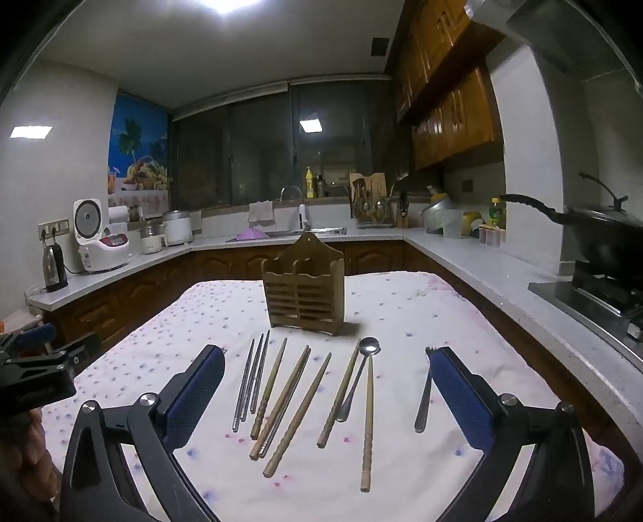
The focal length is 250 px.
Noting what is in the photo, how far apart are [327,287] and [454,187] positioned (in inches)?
70.75

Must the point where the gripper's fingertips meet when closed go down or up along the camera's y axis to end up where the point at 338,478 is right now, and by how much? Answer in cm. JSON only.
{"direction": "down", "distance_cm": 15.5}

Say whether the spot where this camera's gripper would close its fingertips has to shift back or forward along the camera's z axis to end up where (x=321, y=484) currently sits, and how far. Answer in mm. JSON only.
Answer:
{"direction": "forward", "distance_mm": 41}

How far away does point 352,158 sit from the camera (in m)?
1.982

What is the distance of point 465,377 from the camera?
0.076m

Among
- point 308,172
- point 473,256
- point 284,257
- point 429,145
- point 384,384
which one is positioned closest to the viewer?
point 384,384

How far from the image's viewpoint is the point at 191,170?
6.890ft

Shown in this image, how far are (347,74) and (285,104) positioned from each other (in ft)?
2.136

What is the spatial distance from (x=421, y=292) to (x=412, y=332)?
0.212 m

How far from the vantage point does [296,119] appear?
6.332ft

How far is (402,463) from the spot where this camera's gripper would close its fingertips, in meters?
0.175

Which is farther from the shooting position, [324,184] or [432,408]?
[324,184]

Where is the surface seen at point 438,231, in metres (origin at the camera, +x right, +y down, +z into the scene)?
(0.683, -0.269, 1.394)

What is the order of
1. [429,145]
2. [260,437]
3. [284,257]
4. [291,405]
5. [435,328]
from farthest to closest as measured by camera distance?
[429,145]
[284,257]
[435,328]
[291,405]
[260,437]

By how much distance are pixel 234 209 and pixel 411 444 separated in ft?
7.112

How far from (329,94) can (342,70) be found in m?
0.283

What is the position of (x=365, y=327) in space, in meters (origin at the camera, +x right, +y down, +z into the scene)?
(0.077, 0.102, 0.478)

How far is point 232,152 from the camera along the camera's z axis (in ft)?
6.746

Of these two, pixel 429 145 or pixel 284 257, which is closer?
pixel 284 257

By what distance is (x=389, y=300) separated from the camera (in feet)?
1.964

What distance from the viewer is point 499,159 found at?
3.278 ft

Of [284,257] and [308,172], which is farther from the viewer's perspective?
[308,172]

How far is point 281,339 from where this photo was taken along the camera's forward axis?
17.55 inches

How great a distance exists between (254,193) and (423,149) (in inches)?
58.98

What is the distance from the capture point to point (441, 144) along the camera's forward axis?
1.247 m

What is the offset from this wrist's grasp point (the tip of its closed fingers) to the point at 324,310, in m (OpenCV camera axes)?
(-0.006, 0.028, 0.324)

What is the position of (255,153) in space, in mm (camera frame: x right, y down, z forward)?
(-660, -1141, 2046)
